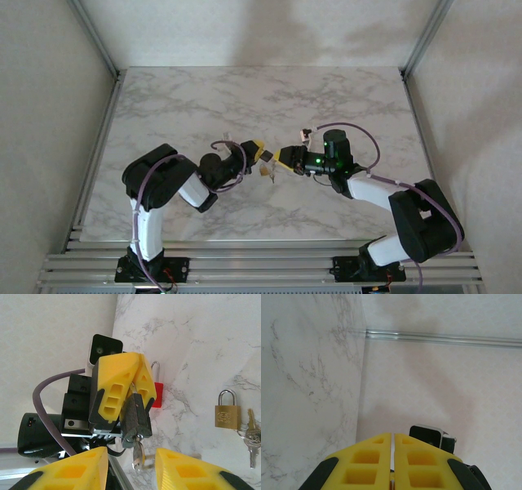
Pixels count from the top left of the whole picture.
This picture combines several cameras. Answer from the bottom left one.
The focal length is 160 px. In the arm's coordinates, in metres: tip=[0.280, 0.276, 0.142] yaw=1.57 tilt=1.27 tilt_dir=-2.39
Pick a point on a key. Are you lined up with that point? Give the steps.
Key: at (138, 455)
Spot straight below the gripper: (144, 455)
Error right in the picture ≈ -0.007 m
Error up in the picture ≈ 0.000 m
Picture right, in the arm's axes = (cos(yaw), sin(yaw)) = (cos(1.57), sin(1.57)) = (0.001, 1.000)
Picture up, in the arm's axes = (-sin(yaw), cos(yaw)) = (-1.000, 0.001)
Move = error right × picture right + error up × picture up = -0.007 × (0.001, 1.000) + 0.000 × (-1.000, 0.001) = (0.000, -0.007) m
New position = tip + move = (0.280, 0.276) + (0.000, -0.007) = (0.280, 0.269) m
Length of the move = √(0.000² + (-0.007)²) = 0.007 m
Lined up (within 0.02 m)? 0.007 < 0.02, so yes
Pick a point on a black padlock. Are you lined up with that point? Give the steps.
Black padlock: at (134, 416)
Spot straight below the gripper: (144, 455)
Error right in the picture ≈ -0.004 m
Error up in the picture ≈ 0.024 m
Picture right, in the arm's axes = (cos(yaw), sin(yaw)) = (cos(1.57), sin(1.57)) = (0.001, 1.000)
Picture up, in the arm's axes = (-sin(yaw), cos(yaw)) = (-1.000, 0.001)
Move = error right × picture right + error up × picture up = -0.004 × (0.001, 1.000) + 0.024 × (-1.000, 0.001) = (-0.024, -0.004) m
New position = tip + move = (0.280, 0.276) + (-0.024, -0.004) = (0.256, 0.272) m
Length of the move = √((-0.024)² + (-0.004)²) = 0.024 m
Lined up (within 0.02 m)? 0.024 ≥ 0.02, so no
